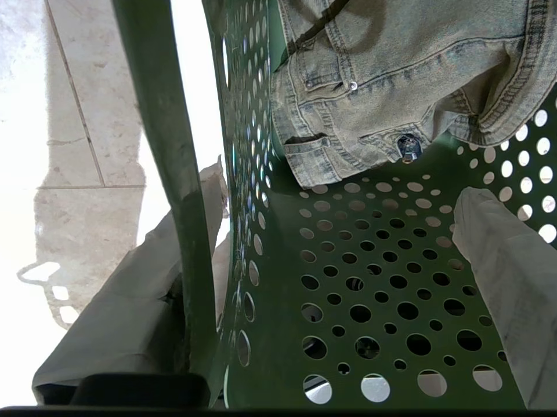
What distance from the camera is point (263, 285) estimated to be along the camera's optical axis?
25.9 centimetres

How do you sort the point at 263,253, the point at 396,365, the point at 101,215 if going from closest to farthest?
the point at 396,365, the point at 263,253, the point at 101,215

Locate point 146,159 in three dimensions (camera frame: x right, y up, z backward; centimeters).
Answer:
(-16.5, 6.1, -48.6)

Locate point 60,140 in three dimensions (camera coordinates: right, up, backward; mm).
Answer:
(-262, 82, -474)

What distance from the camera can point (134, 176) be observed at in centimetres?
49.9

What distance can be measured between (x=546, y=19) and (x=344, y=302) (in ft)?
0.718

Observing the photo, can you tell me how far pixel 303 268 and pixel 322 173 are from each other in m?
0.132

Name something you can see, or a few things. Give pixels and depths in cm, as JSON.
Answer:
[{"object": "jeans", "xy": [401, 76], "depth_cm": 28.6}]

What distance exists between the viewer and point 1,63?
429 mm

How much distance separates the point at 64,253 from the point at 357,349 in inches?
19.50

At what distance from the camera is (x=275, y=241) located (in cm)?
30.0

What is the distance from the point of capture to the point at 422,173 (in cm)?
39.9

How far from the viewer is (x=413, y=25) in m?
0.269

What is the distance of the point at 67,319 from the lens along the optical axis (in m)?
0.638

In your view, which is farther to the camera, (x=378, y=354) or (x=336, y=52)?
(x=336, y=52)

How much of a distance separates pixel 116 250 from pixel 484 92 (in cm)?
50.6

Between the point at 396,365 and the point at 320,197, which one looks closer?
the point at 396,365

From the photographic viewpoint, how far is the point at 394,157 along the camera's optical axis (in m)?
0.349
